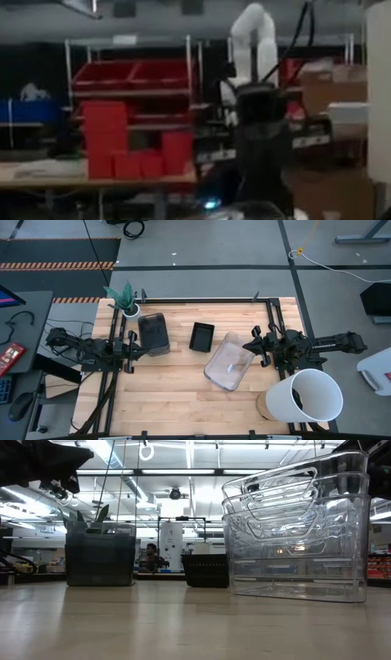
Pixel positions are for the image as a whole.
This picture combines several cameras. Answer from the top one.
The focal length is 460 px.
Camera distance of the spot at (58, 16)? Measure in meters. Approximately 5.606 meters.
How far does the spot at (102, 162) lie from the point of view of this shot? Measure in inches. 94.8 inches, roughly.
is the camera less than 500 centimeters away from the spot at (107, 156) yep
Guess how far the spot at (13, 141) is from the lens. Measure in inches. That's 178.6 inches.
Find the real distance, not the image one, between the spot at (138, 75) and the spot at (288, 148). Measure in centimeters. 414.4 centimeters
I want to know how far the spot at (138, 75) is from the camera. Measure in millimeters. 4629 millimeters.
